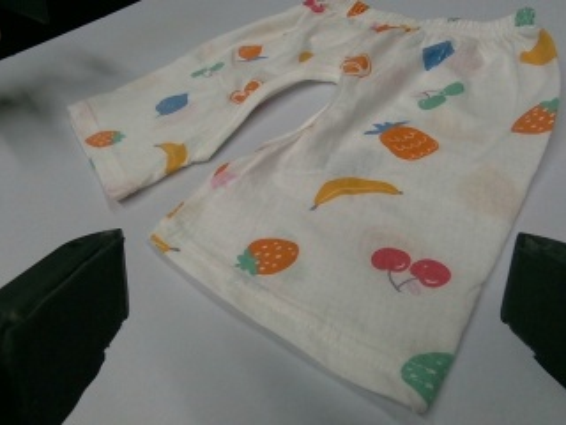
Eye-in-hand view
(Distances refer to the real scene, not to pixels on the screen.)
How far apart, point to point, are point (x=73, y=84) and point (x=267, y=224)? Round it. 0.30 meters
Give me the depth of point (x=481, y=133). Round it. 0.22 meters
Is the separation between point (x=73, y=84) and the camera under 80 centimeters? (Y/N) Y
